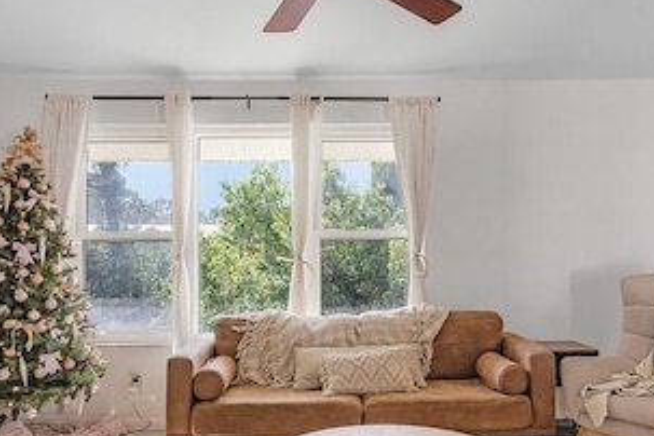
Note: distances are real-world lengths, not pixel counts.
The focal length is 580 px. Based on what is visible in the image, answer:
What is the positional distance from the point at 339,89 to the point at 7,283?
8.15ft

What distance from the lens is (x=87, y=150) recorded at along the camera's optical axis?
174 inches

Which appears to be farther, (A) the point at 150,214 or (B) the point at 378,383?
(A) the point at 150,214

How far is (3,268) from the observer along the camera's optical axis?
367cm

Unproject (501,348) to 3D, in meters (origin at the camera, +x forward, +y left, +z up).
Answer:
(3.65, -1.15, -0.85)

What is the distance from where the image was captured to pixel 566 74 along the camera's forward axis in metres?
4.10

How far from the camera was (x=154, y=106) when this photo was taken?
4.40 meters

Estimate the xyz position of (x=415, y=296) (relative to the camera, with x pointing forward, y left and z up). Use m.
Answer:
(4.08, -0.64, -0.57)

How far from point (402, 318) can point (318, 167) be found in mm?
1258

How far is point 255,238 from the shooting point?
4319mm

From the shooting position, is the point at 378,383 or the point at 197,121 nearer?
the point at 378,383

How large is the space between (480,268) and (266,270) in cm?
156

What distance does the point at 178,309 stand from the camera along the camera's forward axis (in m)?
4.16

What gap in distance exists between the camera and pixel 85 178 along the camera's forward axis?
440cm

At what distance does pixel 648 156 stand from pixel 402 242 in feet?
6.19

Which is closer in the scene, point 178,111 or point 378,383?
point 378,383

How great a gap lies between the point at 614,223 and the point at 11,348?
4030mm

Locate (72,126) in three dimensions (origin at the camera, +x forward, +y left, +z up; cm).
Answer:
(430, 175, 62)

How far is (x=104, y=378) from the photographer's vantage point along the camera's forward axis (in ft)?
13.7

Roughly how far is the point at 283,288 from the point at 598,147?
2.51 metres

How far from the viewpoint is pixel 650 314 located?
3366 mm
